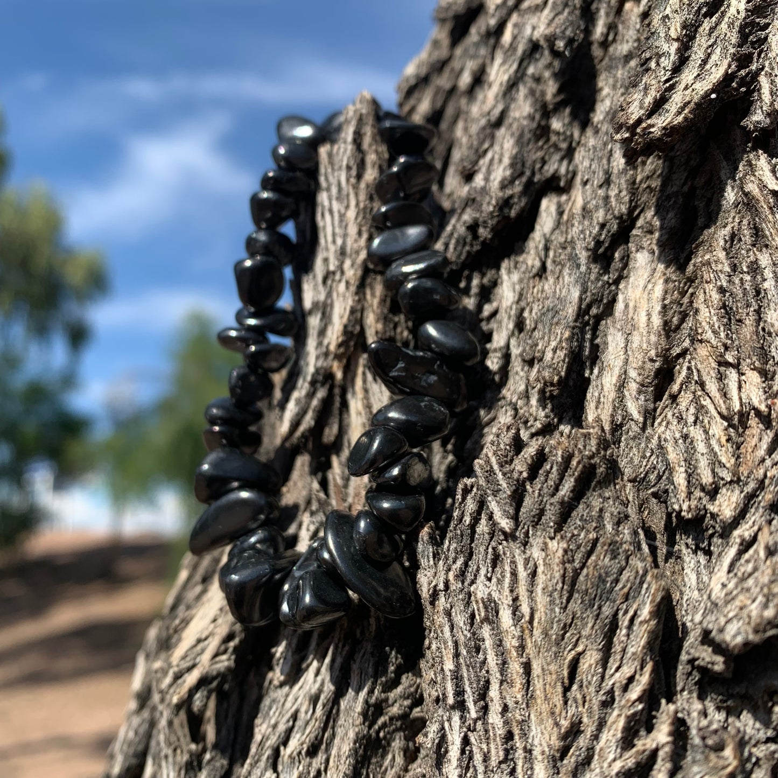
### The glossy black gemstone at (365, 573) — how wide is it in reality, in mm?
Something like 7 mm.

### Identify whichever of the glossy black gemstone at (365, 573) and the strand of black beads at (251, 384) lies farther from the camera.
The strand of black beads, I'd say.

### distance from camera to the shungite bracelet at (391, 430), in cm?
15.1 cm, roughly.

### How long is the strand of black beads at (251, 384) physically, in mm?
83 mm.

